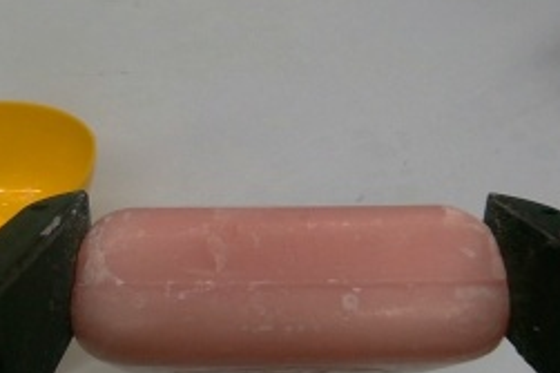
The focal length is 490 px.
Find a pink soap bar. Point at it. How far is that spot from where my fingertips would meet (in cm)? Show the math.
Where the fingertips would meet: at (278, 222), depth ≈ 11.4 cm
Pink soap bar: at (333, 289), depth ≈ 7.8 cm
Ahead = object depth − fingertip depth = 7.8 − 11.4 = -3.6 cm
Right of the fingertips ≈ 0.6 cm
Down from the fingertips ≈ 0.8 cm
Total distance = √(ahead² + right² + down²) = √((-3.6)² + 0.6² + 0.8²) = 3.7 cm
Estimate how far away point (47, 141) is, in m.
0.195
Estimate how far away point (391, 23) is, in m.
0.323
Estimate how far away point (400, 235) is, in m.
0.082
